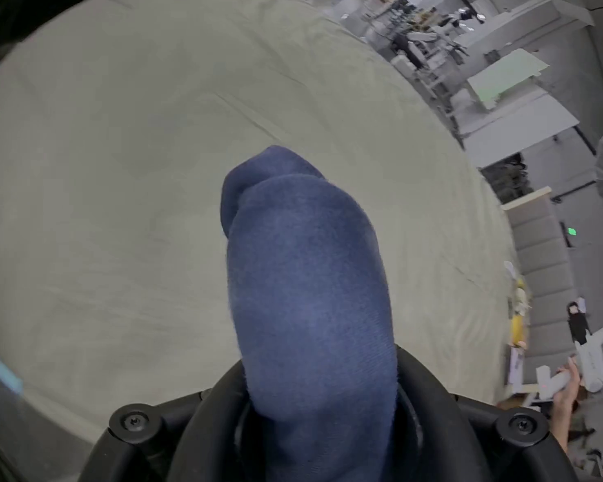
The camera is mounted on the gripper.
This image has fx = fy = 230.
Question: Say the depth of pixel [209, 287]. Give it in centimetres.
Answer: About 20.4 centimetres.

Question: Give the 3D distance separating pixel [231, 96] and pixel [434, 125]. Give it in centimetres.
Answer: About 84.5 centimetres.

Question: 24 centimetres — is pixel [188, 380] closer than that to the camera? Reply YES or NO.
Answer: YES.

